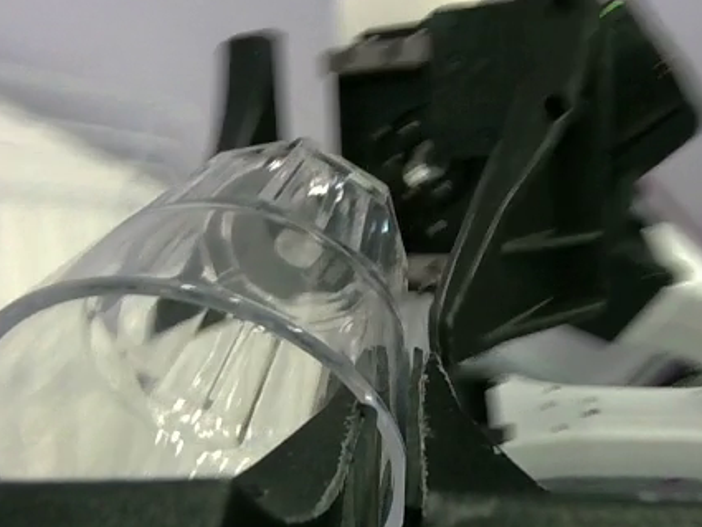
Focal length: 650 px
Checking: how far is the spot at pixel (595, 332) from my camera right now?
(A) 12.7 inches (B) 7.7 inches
(A) 12.7 inches
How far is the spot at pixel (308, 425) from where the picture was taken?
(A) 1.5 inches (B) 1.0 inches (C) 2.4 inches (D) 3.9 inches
(D) 3.9 inches
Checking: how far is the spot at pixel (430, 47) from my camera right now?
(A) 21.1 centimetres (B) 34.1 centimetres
(A) 21.1 centimetres
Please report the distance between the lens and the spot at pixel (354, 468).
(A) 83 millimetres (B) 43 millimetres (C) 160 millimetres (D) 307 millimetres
(A) 83 millimetres
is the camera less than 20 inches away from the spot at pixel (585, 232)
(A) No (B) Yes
(B) Yes
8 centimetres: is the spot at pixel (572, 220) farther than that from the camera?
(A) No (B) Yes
(B) Yes
